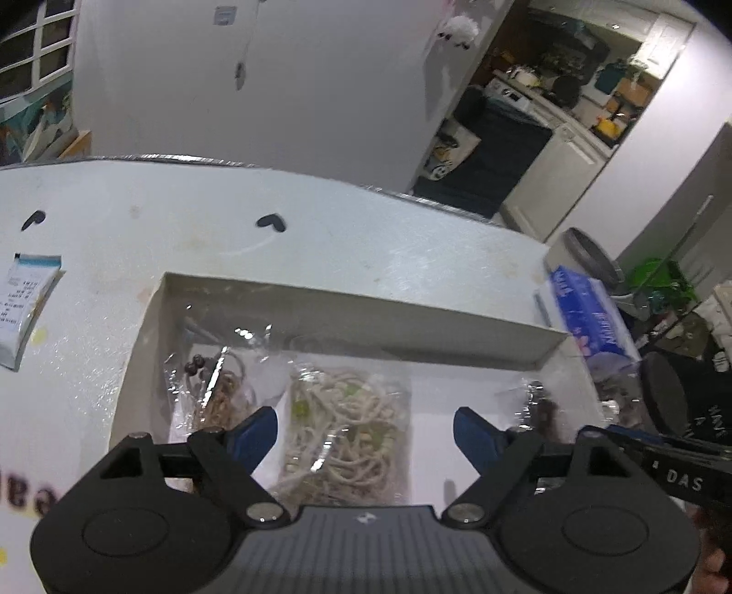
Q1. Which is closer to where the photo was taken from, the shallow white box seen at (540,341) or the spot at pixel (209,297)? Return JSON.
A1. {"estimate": "spot at pixel (209,297)"}

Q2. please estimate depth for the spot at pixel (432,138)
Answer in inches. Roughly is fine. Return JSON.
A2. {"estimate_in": 35}

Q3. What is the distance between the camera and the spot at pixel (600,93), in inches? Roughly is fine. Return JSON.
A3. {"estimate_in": 62}

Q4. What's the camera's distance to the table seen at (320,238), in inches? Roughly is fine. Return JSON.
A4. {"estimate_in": 12}

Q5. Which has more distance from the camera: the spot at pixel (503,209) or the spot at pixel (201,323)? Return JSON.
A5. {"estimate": "spot at pixel (503,209)"}

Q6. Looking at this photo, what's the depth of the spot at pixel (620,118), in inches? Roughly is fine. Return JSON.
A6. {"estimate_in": 49}

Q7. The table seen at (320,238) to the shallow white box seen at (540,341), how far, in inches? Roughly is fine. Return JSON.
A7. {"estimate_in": 8}

